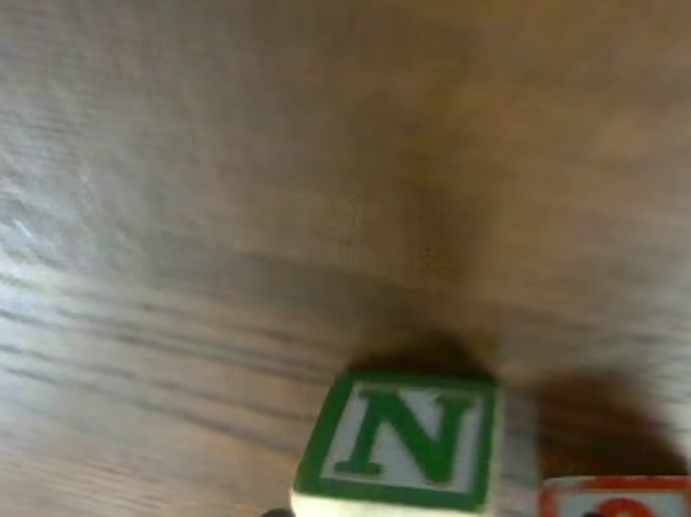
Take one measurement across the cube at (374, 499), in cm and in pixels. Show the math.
Real span ~ 2.8 cm
Edge pixels: (292, 493), (491, 509)
Apparent span = sqrt((491 - 292)**2 + (509 - 493)**2) = 200 px
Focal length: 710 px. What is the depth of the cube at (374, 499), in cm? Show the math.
Distance from the camera = focal length * real span / apparent span = 710 * 2.8 / 200 = 9.9 cm
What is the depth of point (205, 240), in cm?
11.2
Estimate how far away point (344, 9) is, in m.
0.091
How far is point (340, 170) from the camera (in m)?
0.103
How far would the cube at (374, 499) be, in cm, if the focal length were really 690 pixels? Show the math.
Distance from the camera = focal length * real span / apparent span = 690 * 2.8 / 200 = 9.7 cm
